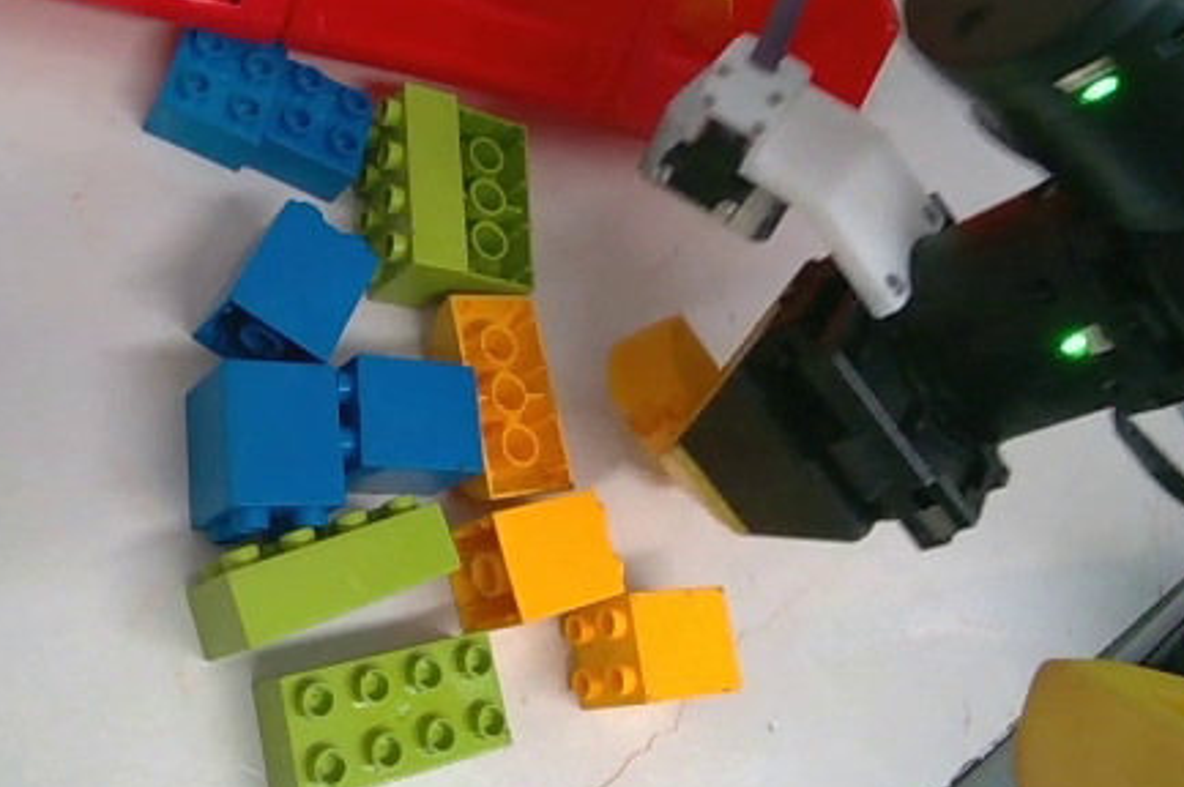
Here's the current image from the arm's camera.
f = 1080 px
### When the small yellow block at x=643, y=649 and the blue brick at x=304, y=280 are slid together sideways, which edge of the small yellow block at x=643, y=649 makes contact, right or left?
left

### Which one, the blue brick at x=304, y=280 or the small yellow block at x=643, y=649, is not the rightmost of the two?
the blue brick

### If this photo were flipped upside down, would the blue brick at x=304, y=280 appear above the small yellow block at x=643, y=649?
no

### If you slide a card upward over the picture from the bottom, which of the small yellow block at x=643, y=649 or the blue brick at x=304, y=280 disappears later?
the blue brick

